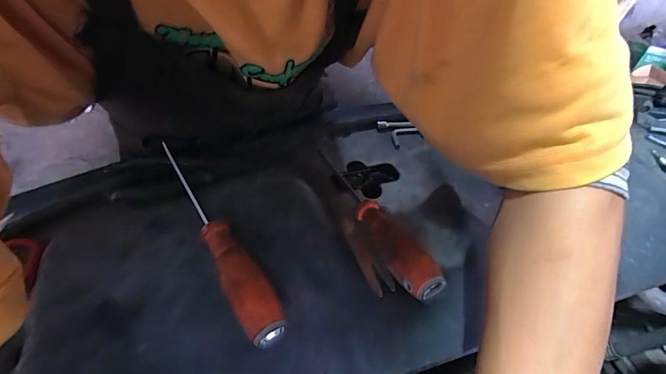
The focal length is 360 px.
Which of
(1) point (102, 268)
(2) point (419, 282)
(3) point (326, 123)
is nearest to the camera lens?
(2) point (419, 282)

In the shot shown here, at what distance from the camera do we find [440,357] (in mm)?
266

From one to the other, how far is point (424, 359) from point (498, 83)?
19.9 centimetres

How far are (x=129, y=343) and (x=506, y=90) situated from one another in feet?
1.022

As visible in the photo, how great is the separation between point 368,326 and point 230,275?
11.5 centimetres

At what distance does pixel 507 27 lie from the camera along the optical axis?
18.5 cm

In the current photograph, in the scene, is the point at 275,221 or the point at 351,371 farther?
the point at 275,221

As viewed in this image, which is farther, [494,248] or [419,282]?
[419,282]

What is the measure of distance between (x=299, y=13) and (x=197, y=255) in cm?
21.2

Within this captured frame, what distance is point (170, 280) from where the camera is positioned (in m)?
0.300

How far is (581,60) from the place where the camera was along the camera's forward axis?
182 millimetres

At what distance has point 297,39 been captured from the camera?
0.729ft

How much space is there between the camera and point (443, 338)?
10.76 inches

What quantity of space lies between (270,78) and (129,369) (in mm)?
231

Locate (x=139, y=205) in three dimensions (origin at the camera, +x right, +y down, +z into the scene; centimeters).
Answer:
(-19.9, 1.9, 36.7)

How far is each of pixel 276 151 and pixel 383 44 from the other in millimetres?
254

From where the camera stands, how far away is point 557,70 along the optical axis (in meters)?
0.184

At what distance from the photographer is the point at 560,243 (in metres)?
0.199

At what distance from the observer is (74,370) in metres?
0.253

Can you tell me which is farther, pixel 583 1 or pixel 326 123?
pixel 326 123

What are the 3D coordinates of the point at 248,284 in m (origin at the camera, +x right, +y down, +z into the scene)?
(-0.062, 0.072, 0.263)

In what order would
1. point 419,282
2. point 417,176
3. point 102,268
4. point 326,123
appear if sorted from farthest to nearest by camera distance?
point 326,123, point 417,176, point 102,268, point 419,282

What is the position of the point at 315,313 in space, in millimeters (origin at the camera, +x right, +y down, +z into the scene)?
(-14, 101, 285)
